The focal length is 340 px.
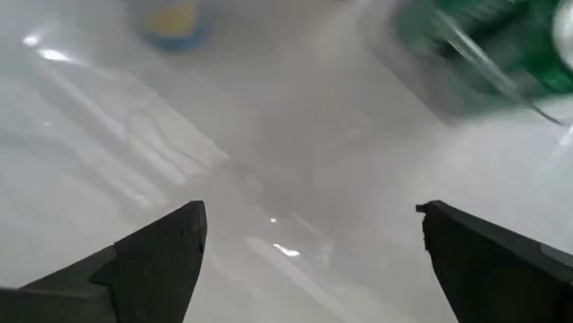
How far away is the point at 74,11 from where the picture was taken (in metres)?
0.28

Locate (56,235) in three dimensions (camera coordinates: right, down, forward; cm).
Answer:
(-18.6, 6.0, 27.6)

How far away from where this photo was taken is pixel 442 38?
0.866 feet

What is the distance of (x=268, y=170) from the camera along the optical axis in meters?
0.30

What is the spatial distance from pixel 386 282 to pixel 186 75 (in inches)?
10.13

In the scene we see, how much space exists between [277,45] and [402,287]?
24.9 centimetres

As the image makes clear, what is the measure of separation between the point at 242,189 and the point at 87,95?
151 mm

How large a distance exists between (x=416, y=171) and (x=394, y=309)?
0.13m

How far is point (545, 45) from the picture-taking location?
8.32 inches

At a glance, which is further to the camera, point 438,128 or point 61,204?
point 438,128

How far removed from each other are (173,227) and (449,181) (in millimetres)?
307

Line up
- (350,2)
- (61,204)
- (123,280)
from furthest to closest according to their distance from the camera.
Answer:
(350,2) > (61,204) > (123,280)

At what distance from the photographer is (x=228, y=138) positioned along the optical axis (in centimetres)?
30.0

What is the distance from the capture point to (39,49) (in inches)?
11.03

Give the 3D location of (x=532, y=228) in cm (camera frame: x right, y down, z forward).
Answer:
(24.6, 6.7, 34.2)

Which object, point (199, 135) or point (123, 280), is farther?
point (199, 135)

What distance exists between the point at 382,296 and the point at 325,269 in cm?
6.0

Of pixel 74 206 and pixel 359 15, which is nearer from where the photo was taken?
pixel 74 206

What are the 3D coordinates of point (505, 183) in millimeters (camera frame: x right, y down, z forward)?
(216, 21, 339)

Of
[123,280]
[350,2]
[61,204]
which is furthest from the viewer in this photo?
[350,2]

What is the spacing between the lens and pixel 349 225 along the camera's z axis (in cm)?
31.4

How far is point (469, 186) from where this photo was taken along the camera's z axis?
333mm

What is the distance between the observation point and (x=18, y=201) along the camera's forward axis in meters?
0.27
